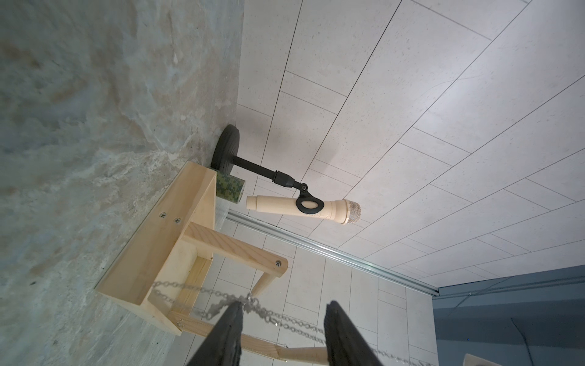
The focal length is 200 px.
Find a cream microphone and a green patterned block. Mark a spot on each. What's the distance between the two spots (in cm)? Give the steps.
Cream microphone: at (342, 211), depth ≈ 40.0 cm
Green patterned block: at (230, 184), depth ≈ 31.8 cm
Offset across the image ≈ 20.3 cm
Depth offset = 40.0 − 31.8 = 8.2 cm
Distance = √(offset across the image² + depth offset²) = √(20.3² + 8.2²) = 21.9 cm
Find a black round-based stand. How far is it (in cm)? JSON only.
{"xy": [228, 144], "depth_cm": 34.8}
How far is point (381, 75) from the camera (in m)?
0.34
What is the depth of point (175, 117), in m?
0.19
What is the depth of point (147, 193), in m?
0.19
